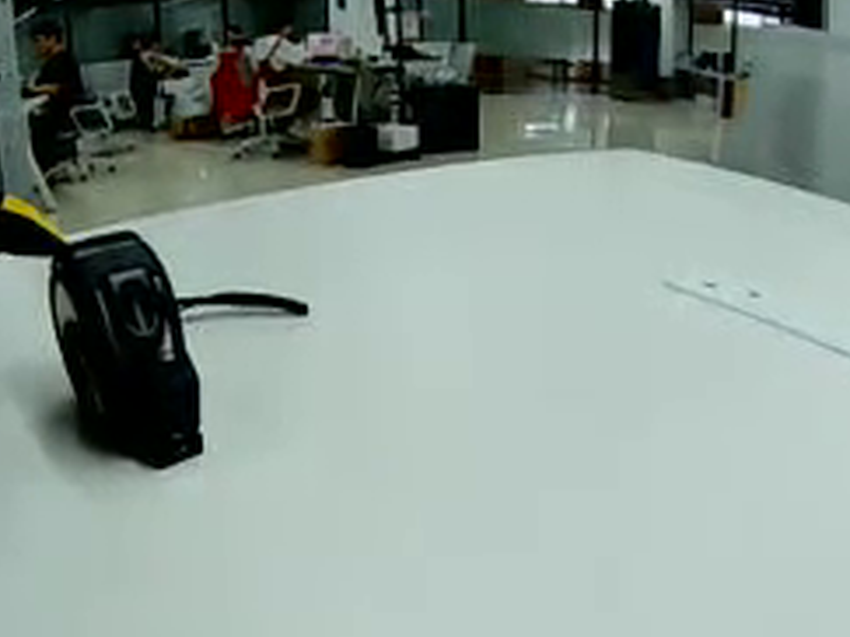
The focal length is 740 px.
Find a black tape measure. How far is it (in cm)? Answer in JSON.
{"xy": [117, 316], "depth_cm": 29.9}
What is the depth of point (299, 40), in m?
5.38
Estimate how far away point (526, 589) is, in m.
0.23
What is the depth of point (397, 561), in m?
0.25
